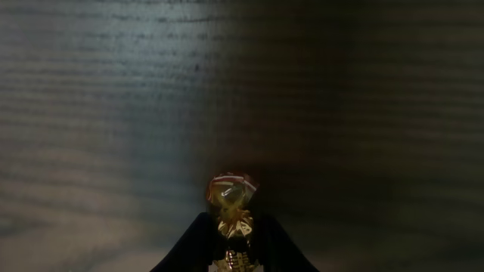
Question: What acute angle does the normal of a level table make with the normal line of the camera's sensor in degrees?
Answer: About 20 deg.

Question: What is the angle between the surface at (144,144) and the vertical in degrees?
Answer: About 90 deg.

